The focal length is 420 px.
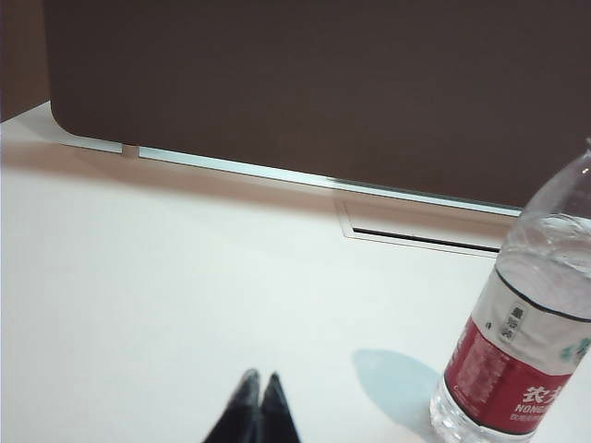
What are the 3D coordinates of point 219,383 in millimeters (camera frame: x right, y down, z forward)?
(-59, 114, 297)

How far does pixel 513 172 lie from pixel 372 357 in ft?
1.484

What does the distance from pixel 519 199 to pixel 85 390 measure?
2.153 ft

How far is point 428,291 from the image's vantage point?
1.488 feet

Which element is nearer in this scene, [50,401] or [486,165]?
[50,401]

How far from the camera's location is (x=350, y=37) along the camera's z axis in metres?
0.545

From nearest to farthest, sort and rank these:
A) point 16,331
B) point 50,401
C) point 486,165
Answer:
point 50,401, point 16,331, point 486,165

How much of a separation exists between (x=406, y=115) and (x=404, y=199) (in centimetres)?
14.2

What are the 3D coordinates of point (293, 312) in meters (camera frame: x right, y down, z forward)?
(-0.009, 0.081, 0.380)

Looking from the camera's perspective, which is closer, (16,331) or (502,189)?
(16,331)

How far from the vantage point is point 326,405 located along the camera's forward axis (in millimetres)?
297

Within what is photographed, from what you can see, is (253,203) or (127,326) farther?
(253,203)

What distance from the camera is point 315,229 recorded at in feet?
1.741

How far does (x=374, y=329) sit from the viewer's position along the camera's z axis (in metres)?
0.381

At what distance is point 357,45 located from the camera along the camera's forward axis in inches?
21.69

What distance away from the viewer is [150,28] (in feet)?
1.752

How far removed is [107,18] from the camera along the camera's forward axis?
1.729 feet

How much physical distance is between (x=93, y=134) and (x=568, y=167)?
59.2cm

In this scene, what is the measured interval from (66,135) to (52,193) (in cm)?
20.5

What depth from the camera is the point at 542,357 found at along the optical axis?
0.229 m

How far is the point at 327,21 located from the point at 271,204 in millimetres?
245

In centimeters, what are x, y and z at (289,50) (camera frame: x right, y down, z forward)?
(-1.8, -22.6, 55.2)

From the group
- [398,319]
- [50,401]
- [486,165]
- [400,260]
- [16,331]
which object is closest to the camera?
[50,401]
